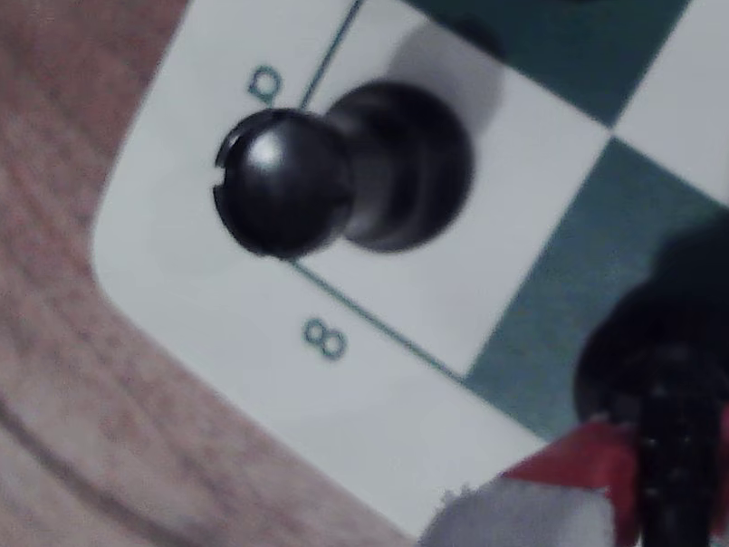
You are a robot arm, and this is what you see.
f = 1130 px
Query: Which of the spot at (300, 243) or the spot at (176, 172) is the shorter distance from the camera?
Result: spot at (300, 243)
Query: Which of the spot at (411, 151) or the spot at (353, 399) is the shorter distance from the camera?
Result: spot at (411, 151)
Query: Which of the spot at (541, 30) or the spot at (235, 474) is the shorter distance from the camera?
Result: spot at (541, 30)
Query: Find the distance between the spot at (485, 432) and the camera. (in millimetres) Number only.
Result: 140
